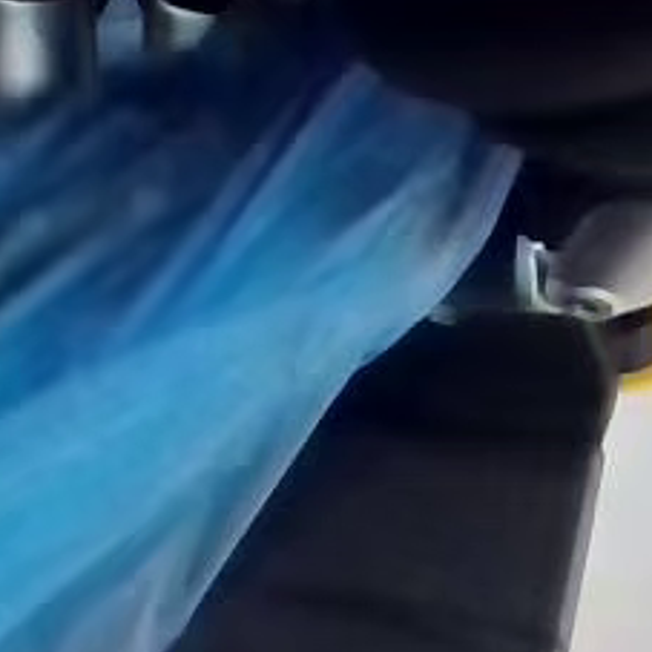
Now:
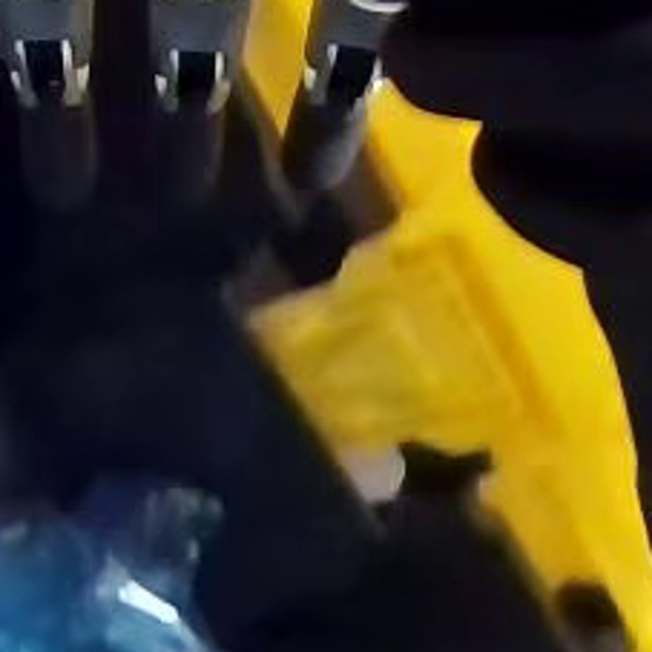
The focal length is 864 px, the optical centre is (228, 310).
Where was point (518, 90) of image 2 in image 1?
on the gripper
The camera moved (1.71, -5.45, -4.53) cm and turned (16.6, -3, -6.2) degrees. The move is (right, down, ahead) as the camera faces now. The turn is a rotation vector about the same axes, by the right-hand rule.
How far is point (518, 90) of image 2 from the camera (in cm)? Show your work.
Same point in image 1: it moves with the camera, so can't triangulate
Depth by eye: about 7.3 cm
